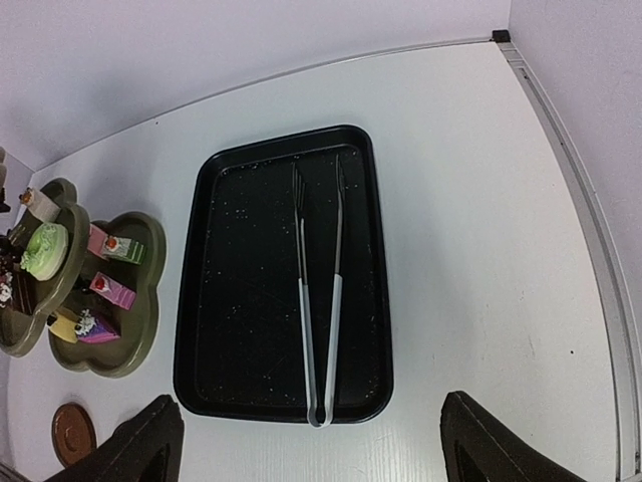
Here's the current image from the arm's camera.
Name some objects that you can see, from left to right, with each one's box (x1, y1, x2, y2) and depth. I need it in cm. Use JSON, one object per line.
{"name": "brown round lid", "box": [52, 403, 96, 468], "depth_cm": 37.7}
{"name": "purple toy cake slice", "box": [75, 309, 119, 344], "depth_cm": 39.8}
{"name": "black tray", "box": [174, 127, 393, 423], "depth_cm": 36.4}

